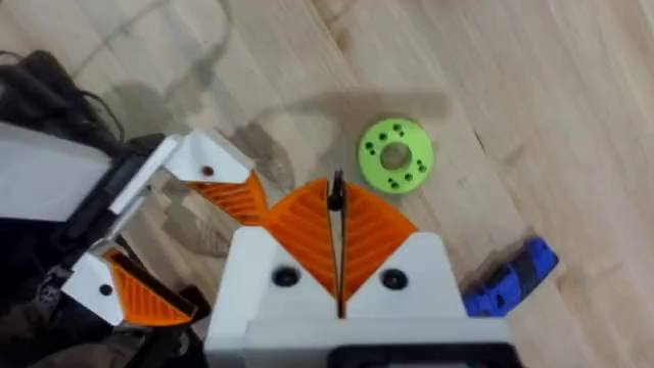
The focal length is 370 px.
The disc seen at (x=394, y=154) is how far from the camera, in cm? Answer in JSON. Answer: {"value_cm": 46}
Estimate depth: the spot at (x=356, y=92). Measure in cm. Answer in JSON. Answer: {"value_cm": 44}
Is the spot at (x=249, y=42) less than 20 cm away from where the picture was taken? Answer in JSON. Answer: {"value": false}
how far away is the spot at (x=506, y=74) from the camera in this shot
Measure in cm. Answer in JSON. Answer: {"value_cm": 44}
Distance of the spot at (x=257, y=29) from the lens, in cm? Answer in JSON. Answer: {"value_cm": 43}
